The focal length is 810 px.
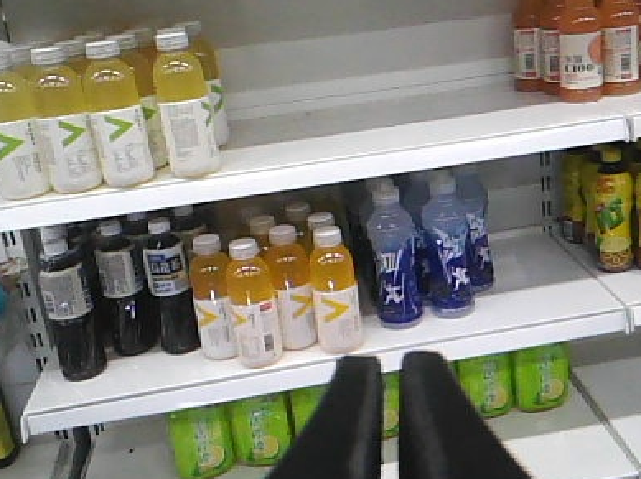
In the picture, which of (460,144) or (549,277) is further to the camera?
(549,277)

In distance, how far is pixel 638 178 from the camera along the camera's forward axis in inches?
49.60

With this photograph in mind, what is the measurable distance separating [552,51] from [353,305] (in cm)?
49.8

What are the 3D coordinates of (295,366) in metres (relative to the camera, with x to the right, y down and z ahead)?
(-0.036, 0.185, 1.206)

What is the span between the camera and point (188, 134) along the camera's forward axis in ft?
3.495

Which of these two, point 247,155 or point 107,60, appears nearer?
point 107,60

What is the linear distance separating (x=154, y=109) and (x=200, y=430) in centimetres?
54.3

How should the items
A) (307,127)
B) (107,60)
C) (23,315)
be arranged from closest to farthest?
1. (107,60)
2. (307,127)
3. (23,315)

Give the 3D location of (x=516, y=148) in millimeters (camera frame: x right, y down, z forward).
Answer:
(267, -124, 1095)

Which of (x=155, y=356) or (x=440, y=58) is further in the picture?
(x=440, y=58)

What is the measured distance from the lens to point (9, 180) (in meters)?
1.088

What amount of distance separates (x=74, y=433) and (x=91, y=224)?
43.5cm

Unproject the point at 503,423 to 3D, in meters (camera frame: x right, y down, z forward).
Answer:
(0.317, 0.321, 1.414)

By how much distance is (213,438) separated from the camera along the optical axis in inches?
53.91

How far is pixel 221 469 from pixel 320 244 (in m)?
0.461

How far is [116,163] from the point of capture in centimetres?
107.0

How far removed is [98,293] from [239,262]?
267mm

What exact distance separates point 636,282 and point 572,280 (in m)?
0.100

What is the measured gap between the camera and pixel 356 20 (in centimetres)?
134.8

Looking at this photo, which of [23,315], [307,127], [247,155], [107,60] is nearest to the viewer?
[107,60]

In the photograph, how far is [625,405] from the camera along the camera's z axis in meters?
1.417

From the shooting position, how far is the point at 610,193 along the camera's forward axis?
127.0 centimetres

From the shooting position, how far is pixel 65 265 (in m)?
1.215
